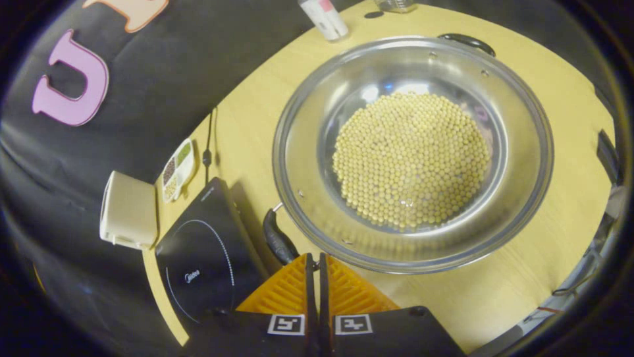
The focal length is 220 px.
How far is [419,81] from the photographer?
211 mm

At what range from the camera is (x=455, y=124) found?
193 mm

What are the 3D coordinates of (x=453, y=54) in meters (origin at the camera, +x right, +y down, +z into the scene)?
(0.157, -0.156, 0.159)

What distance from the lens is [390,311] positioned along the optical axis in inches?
2.68

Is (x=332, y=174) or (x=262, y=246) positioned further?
(x=262, y=246)

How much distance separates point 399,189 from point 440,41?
7.97 inches

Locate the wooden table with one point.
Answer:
(485,295)

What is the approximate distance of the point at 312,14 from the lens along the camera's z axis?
286 mm

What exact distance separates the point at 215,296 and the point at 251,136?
1.002 feet

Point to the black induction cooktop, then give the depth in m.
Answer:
[208, 255], 0.230 m

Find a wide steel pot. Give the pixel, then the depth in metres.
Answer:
(411,150), 0.213 metres

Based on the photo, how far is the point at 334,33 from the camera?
331mm

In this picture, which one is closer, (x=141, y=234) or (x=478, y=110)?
(x=478, y=110)

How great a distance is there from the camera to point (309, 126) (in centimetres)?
23.4

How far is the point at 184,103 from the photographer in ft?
1.405

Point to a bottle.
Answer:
(321, 10)

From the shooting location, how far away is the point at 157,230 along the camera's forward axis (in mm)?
414

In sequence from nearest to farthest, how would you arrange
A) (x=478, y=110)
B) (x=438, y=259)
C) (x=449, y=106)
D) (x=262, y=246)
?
(x=438, y=259), (x=478, y=110), (x=449, y=106), (x=262, y=246)

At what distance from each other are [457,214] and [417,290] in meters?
0.095

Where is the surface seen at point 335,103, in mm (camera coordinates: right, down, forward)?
(23, -103, 242)

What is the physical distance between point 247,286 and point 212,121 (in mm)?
448
